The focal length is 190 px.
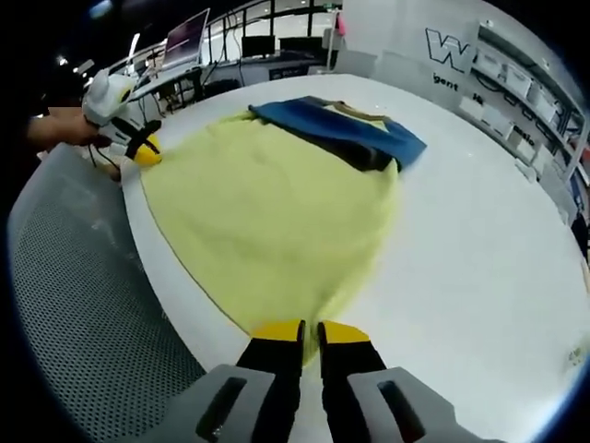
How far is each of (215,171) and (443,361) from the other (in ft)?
0.994

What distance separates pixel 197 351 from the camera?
3.99 inches

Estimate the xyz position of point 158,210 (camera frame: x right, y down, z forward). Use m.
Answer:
(-0.169, -0.023, 0.176)

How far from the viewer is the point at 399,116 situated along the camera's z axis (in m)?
0.390

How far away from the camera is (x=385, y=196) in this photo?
0.596ft

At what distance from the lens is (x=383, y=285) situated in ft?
0.451

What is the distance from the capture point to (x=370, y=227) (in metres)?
0.160

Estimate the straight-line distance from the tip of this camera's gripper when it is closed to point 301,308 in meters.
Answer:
0.015

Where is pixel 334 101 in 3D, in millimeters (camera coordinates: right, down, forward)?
(66, -301, 380)

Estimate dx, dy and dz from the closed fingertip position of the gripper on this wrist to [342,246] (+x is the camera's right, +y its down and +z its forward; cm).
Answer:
(1.7, -4.3, 2.3)

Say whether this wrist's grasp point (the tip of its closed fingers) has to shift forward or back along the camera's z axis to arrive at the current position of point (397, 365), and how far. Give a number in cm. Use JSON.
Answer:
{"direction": "back", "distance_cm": 2.8}

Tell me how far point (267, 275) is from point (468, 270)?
0.193m

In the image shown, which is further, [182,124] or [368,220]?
[182,124]

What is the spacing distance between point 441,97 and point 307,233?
2.728 m

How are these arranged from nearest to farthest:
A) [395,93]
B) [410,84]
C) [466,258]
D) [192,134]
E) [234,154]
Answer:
[466,258], [234,154], [192,134], [395,93], [410,84]

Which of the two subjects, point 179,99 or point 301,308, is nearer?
point 301,308

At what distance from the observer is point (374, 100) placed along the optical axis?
47.2cm

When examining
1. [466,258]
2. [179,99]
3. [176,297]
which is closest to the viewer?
[176,297]

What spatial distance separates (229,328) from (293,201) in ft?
0.407

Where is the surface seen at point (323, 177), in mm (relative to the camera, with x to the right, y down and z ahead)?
(19, -58, 208)

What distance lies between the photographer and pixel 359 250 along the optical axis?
0.148 m

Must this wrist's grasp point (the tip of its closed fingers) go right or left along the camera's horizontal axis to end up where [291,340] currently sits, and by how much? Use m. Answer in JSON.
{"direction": "left", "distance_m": 0.018}

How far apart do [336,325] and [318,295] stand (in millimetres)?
33

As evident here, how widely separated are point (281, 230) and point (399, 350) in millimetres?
133

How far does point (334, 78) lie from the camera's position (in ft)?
2.258

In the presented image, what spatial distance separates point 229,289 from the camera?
131mm

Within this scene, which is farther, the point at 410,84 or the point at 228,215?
the point at 410,84
